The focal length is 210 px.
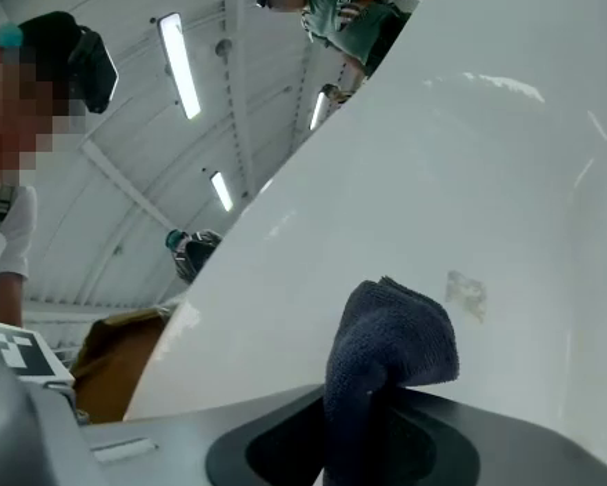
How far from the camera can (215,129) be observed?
10.588 ft

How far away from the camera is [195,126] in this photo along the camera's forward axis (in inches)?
110.90

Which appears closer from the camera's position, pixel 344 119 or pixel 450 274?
pixel 450 274

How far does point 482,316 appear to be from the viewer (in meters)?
0.163

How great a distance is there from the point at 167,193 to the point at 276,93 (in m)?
2.631

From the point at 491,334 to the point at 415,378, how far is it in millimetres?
183

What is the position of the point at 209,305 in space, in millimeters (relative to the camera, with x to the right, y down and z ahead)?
(-82, 50, 169)

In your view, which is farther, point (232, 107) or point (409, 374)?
point (232, 107)

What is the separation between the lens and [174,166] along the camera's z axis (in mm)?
2963

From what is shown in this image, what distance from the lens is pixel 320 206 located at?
218 mm

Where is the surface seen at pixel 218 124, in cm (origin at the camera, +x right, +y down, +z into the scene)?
(-139.3, -189.6, 321.2)

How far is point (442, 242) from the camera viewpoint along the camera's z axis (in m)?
0.205

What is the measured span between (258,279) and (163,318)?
0.415 ft

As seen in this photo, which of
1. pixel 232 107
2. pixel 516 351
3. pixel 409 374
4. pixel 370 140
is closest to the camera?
pixel 409 374

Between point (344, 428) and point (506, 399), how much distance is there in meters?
0.223

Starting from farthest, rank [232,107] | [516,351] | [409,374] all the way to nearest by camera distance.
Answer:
[232,107] → [516,351] → [409,374]

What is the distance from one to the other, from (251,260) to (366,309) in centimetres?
12.5

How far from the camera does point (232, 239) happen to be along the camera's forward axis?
19.7cm

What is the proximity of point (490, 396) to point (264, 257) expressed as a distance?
0.274 meters

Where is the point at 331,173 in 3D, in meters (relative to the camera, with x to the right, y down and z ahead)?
(0.031, -0.081, 0.240)

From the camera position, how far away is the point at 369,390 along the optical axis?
0.210ft

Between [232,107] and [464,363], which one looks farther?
[232,107]

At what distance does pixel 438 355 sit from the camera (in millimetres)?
66
